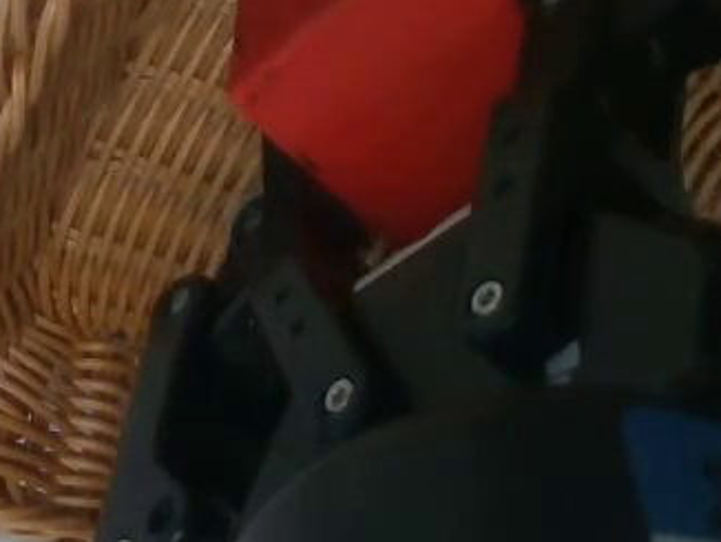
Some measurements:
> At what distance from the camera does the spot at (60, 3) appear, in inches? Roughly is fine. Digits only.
10
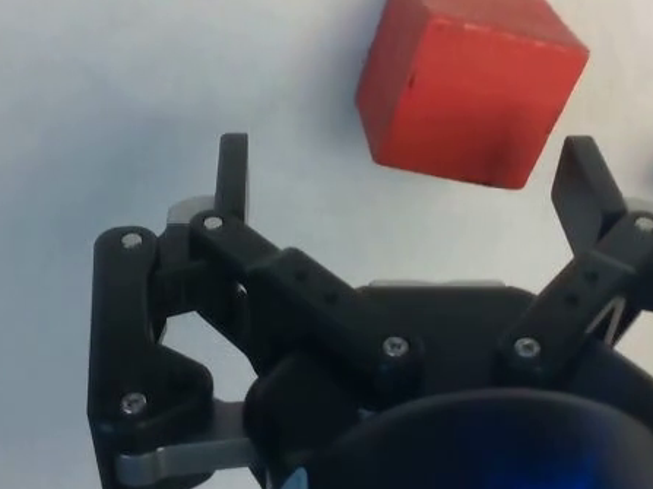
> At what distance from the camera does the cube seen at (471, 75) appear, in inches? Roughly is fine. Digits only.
10
